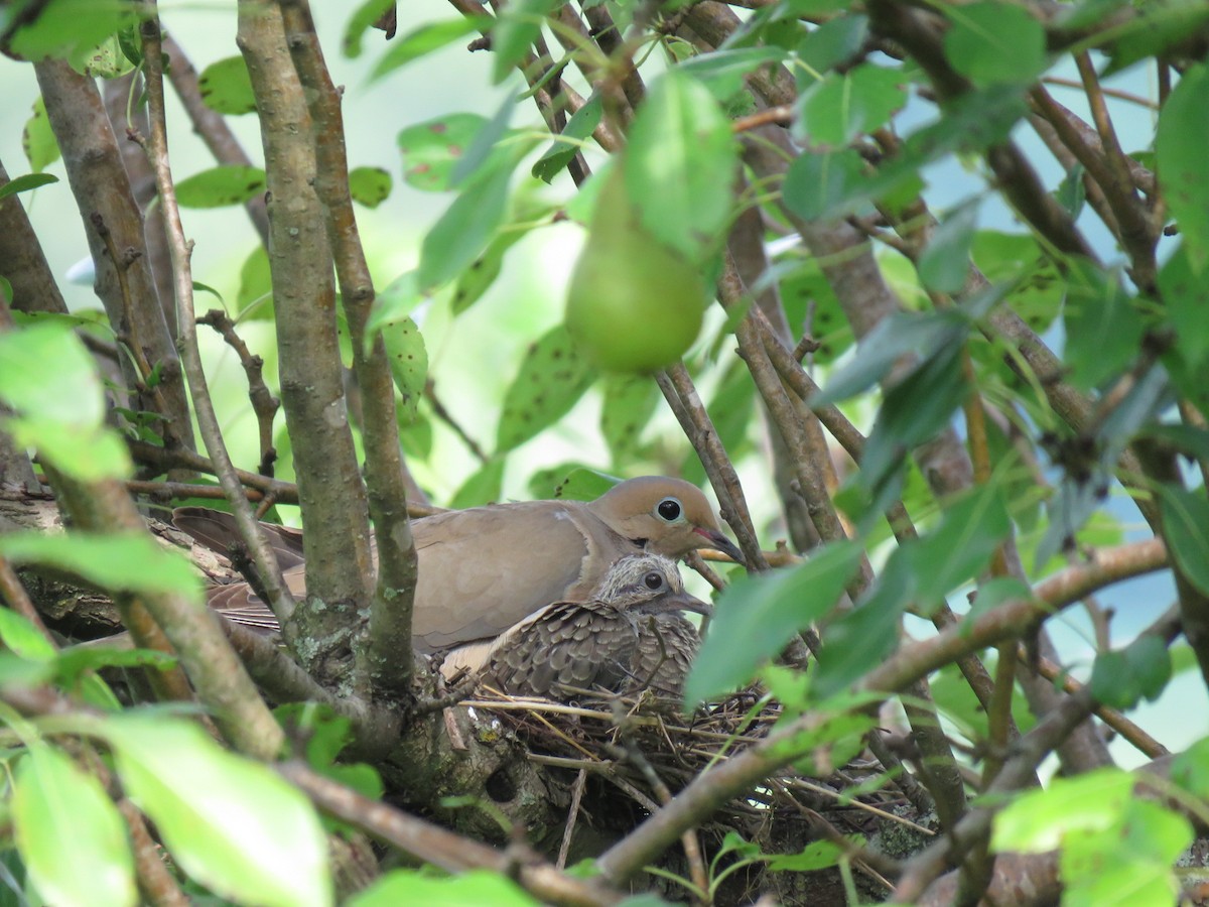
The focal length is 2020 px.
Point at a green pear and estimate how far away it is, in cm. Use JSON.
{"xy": [630, 290], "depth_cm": 68.4}
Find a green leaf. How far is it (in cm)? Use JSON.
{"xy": [682, 165], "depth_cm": 66.7}
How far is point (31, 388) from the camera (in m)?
0.640
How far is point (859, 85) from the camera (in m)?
0.733
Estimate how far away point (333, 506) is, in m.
0.999
